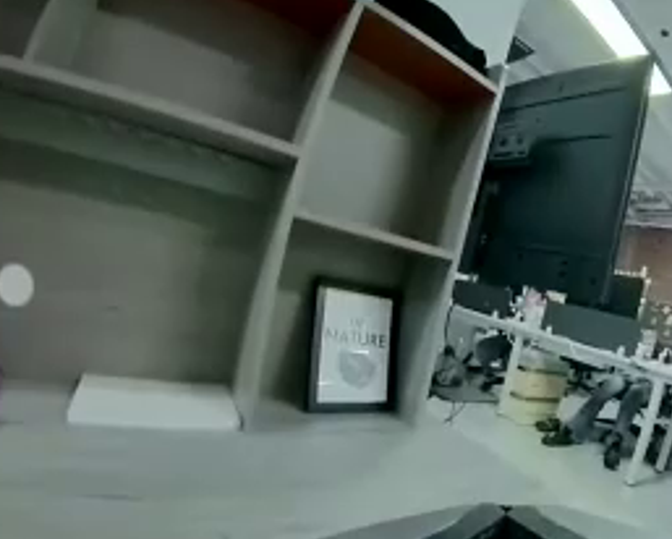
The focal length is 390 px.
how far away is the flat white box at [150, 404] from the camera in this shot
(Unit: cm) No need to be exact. Around 50 cm.
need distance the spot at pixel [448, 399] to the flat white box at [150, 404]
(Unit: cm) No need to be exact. 88 cm or so.
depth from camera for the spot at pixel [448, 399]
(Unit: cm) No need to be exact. About 113 cm from the camera.
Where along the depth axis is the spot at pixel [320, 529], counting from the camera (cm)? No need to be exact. Approximately 31 cm.
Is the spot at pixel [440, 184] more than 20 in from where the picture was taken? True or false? True
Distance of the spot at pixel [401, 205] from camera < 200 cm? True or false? True
